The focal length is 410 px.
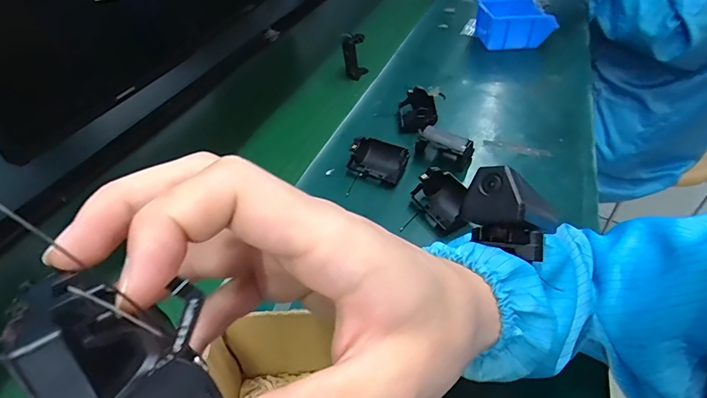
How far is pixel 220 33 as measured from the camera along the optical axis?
0.958 metres

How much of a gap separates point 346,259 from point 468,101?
583 mm

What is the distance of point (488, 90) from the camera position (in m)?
0.689

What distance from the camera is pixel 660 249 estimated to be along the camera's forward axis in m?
0.257

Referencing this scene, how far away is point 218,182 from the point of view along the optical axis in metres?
0.106

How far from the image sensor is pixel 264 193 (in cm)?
10.9

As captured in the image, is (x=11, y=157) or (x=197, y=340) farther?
(x=11, y=157)

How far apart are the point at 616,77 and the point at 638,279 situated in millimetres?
775

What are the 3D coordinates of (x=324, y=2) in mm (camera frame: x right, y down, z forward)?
(-93, -623, 1292)

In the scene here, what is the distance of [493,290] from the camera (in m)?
0.178

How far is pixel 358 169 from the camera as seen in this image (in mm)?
534

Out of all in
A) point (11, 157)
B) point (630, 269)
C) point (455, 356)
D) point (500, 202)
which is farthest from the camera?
point (11, 157)

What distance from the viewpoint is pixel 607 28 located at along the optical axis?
2.576 ft

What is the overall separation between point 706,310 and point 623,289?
4.5 cm

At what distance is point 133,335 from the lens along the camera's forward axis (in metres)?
0.092

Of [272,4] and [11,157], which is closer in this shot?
[11,157]

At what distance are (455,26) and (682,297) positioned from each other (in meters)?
0.800

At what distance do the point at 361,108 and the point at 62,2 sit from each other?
48.2 cm

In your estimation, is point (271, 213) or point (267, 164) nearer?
point (271, 213)

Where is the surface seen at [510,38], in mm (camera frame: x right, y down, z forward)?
(301, -309, 783)

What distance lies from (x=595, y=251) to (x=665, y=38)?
63.6 centimetres

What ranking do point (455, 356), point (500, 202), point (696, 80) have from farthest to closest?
1. point (696, 80)
2. point (500, 202)
3. point (455, 356)

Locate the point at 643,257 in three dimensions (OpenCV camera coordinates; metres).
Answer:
(0.188, 0.038, 0.265)
